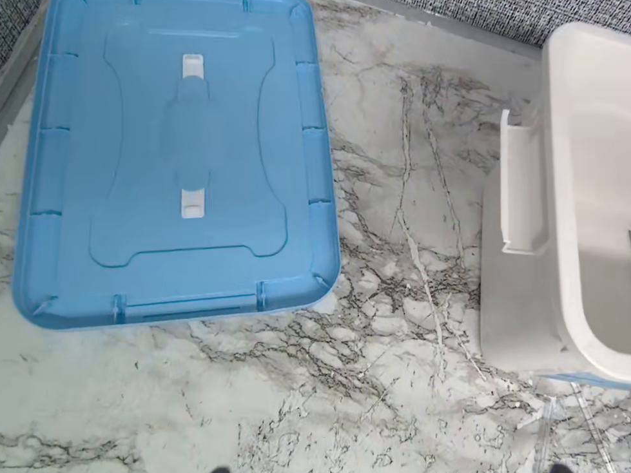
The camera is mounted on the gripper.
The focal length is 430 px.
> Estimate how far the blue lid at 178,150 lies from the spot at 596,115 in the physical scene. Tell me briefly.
Somewhere around 14.5 inches.
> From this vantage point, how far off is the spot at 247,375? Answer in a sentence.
It's about 14.1 inches away.
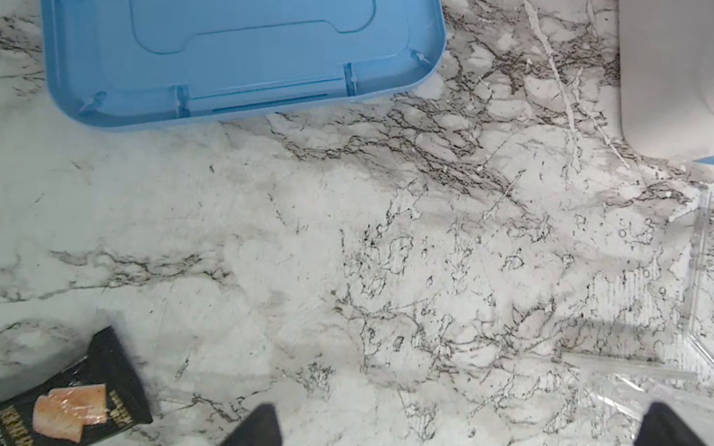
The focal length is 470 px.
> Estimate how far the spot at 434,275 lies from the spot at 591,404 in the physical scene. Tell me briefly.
Somewhere around 5.1 inches.
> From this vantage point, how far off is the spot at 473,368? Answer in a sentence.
It's about 11.9 inches away.
